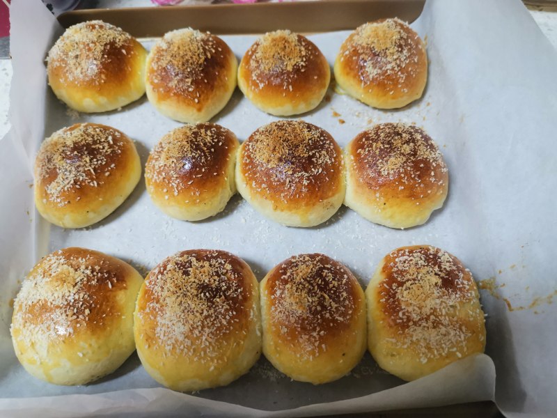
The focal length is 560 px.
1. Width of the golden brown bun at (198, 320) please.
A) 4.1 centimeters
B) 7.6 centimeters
B
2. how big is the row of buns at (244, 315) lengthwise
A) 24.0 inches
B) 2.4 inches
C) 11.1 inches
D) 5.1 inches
C
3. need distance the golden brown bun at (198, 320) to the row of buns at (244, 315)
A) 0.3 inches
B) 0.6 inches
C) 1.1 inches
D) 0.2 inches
C
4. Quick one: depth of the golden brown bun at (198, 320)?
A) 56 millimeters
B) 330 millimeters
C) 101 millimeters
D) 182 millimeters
B
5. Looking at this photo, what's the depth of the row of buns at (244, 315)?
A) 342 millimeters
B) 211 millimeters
A
